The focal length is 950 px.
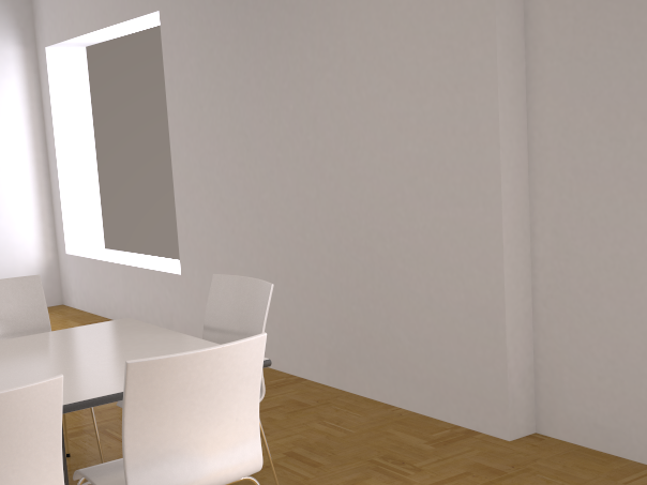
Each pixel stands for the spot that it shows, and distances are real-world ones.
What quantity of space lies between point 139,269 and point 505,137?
13.3 feet

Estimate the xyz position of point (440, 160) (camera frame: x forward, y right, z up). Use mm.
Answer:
(4715, 570, 402)

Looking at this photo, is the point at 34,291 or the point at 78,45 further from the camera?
the point at 78,45

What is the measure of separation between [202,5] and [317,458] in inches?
130

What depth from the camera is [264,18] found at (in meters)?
5.79

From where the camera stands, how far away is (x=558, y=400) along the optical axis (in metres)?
4.53

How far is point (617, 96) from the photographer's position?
4.09 meters

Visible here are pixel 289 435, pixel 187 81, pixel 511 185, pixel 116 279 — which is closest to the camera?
pixel 511 185

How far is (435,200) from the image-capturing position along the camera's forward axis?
188 inches

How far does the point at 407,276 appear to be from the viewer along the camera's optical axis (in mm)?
5013

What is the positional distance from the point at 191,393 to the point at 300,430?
7.17 feet

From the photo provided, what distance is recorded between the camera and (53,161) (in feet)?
29.2

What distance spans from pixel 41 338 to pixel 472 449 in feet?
6.72

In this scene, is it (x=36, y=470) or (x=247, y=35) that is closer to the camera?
(x=36, y=470)

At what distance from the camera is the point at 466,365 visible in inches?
187

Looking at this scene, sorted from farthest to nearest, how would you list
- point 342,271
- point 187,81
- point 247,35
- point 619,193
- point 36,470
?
point 187,81
point 247,35
point 342,271
point 619,193
point 36,470

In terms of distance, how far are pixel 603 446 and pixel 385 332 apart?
1337mm

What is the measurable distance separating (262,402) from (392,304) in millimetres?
973

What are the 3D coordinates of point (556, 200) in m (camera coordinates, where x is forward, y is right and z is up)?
(4.41, 1.05, 0.19)

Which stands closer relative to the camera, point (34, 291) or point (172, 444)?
point (172, 444)

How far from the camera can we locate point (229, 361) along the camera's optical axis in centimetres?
281

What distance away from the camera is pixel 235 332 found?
4026 mm

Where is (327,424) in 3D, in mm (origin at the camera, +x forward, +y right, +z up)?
(4960, 19, -954)
